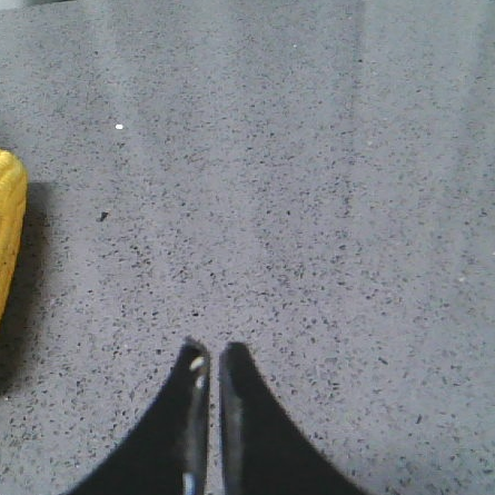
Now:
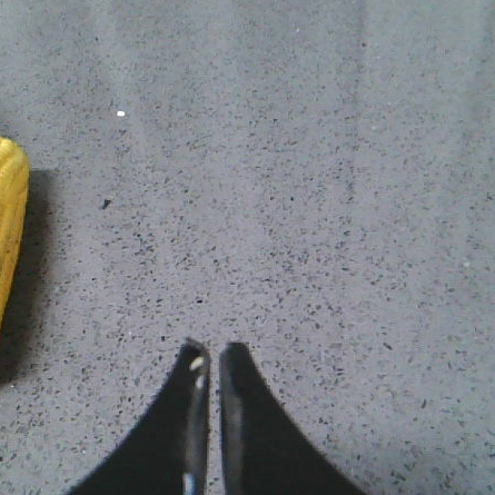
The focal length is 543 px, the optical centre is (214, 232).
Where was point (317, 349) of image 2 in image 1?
[313, 364]
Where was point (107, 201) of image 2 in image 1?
[104, 214]
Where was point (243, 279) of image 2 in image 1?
[239, 293]
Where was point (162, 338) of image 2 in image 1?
[158, 351]
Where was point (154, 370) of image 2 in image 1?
[149, 384]
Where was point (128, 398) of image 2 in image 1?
[122, 412]
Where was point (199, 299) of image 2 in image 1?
[195, 312]
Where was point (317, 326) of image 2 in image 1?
[313, 340]
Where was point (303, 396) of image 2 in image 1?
[298, 411]
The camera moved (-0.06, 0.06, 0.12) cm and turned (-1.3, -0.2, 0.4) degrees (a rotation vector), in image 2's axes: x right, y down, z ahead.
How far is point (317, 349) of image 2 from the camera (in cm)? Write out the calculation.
Same point in image 1: (313, 364)
Lens distortion: small
Corrected for the turn = (313, 364) rotated by (1.3, 0.2, -0.4) degrees = (315, 350)
Disparity in x = 315 - 317 = -2 px, too small to triangulate
Depth ≈ 24.7 cm
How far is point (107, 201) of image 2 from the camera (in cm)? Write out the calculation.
Same point in image 1: (104, 214)
Lens distortion: small
Corrected for the turn = (104, 214) rotated by (1.3, 0.2, -0.4) degrees = (106, 202)
Disparity in x = 106 - 107 = -1 px, too small to triangulate
Depth ≈ 33.4 cm
